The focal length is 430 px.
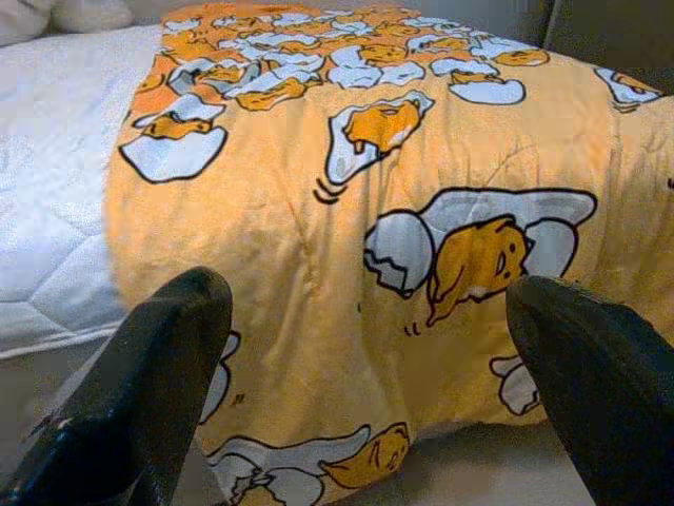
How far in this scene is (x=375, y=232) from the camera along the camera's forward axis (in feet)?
1.57

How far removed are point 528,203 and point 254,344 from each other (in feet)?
1.21

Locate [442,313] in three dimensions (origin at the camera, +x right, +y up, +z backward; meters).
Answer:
(0.131, -0.076, -0.536)

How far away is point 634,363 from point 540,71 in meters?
0.83

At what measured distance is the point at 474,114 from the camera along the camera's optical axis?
601 millimetres

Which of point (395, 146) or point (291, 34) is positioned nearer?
point (395, 146)

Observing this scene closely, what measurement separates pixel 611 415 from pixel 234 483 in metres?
0.63

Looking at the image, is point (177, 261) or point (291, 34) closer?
point (177, 261)

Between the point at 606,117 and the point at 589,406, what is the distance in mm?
669

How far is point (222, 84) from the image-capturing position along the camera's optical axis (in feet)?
2.41

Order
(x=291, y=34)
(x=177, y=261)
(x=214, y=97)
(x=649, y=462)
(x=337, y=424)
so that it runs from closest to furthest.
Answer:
1. (x=649, y=462)
2. (x=177, y=261)
3. (x=337, y=424)
4. (x=214, y=97)
5. (x=291, y=34)

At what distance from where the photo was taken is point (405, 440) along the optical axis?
0.62 m

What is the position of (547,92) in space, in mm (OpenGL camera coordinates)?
(329, 254, -668)

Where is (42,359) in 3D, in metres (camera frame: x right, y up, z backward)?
(-0.304, -0.109, -0.438)

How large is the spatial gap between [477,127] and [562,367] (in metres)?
0.54

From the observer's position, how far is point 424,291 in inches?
20.17

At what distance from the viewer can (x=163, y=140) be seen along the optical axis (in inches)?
21.85

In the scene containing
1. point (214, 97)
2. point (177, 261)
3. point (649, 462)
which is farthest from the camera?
point (214, 97)

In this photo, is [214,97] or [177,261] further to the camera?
[214,97]

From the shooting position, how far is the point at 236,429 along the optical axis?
54.2cm

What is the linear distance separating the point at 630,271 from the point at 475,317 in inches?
10.55

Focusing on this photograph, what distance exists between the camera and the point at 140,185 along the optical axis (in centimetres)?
49.2

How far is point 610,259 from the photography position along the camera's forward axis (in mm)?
593
